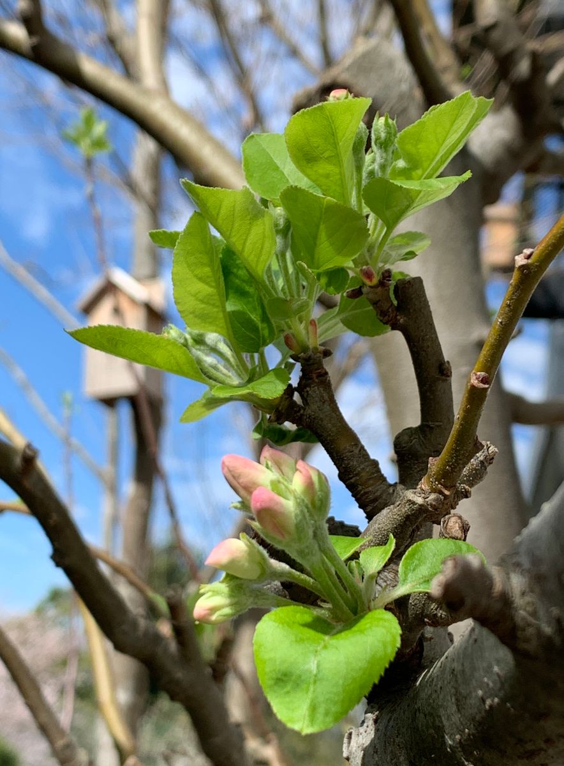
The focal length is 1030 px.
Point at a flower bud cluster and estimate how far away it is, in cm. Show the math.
Pixel: (276, 523)
Endpoints: (219, 621), (299, 460)
Apparent size = sqrt((299 - 219)^2 + (621 - 460)^2) = 180 px
Actual size ≈ 4.2 cm
Depth = focal length * actual size / apparent size = 1030 * 4.2 / 180 = 24.0 cm
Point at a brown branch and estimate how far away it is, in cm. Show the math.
Pixel: (425, 372)
Endpoints: (405, 279), (425, 473)
Apparent size = sqrt((425 - 405)^2 + (473 - 279)^2) = 195 px
Actual size ≈ 5.3 cm
Depth = focal length * actual size / apparent size = 1030 * 5.3 / 195 = 28.0 cm
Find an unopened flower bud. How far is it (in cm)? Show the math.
Pixel: (383, 144)
Endpoints: (382, 176), (385, 114)
Apparent size = sqrt((385 - 382)^2 + (176 - 114)^2) = 62 px
Actual size ≈ 1.6 cm
Depth = focal length * actual size / apparent size = 1030 * 1.6 / 62 = 26.6 cm
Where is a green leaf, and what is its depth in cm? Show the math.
Pixel: (321, 663)
Endpoints: (261, 683), (399, 637)
Apparent size = sqrt((399 - 261)^2 + (683 - 637)^2) = 145 px
Actual size ≈ 3.0 cm
Depth = focal length * actual size / apparent size = 1030 * 3.0 / 145 = 21.3 cm
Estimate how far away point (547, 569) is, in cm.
19.3
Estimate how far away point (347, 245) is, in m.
0.26
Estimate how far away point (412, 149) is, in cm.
26.3
